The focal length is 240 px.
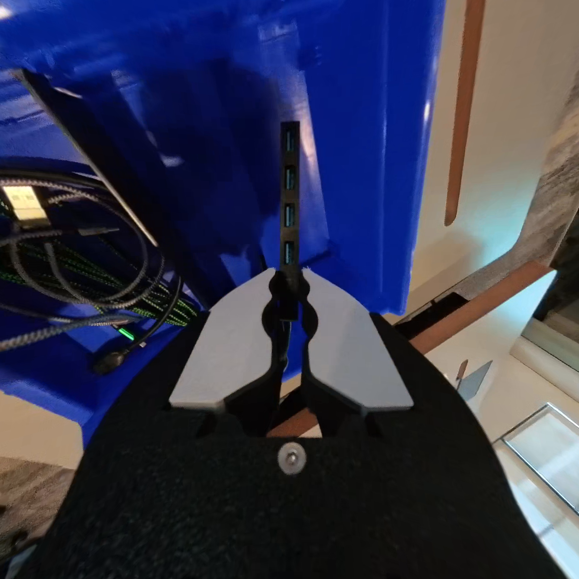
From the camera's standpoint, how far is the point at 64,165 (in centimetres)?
15.0

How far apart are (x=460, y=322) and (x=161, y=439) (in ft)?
1.518

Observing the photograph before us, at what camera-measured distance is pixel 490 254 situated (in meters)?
0.432

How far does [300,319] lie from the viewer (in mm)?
230

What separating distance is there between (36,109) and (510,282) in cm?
59.0

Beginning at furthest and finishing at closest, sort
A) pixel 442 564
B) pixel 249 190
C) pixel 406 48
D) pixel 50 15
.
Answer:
pixel 249 190, pixel 406 48, pixel 50 15, pixel 442 564

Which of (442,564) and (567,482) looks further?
(567,482)

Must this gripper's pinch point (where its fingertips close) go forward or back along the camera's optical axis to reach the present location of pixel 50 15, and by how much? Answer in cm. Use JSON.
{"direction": "back", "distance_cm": 8.1}

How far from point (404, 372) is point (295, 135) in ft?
0.367

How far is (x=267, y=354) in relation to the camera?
7.7cm

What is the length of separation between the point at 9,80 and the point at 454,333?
498 mm

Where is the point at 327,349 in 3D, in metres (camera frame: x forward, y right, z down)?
(0.079, 0.013, 0.020)

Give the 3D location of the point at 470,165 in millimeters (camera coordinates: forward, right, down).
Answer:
(291, 216, -148)

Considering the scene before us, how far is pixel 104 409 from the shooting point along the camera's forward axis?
20.7cm

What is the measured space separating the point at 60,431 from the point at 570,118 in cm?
237.7

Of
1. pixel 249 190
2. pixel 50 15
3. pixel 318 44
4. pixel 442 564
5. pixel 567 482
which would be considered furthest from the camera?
pixel 567 482

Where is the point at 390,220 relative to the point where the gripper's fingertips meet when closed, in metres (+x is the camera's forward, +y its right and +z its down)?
(0.029, 0.072, -0.039)

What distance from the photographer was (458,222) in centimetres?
34.3

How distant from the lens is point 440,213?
317 millimetres

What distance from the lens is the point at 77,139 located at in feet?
0.315

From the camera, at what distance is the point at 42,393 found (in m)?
0.176

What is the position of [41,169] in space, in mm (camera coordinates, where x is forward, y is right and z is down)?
(139, -142, -68)

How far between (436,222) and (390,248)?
0.628 feet

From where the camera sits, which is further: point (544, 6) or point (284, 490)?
point (544, 6)

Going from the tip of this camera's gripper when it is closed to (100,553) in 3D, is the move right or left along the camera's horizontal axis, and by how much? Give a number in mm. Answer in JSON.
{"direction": "left", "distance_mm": 30}

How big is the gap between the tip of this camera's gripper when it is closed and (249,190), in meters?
0.100

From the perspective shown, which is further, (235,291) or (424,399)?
(235,291)
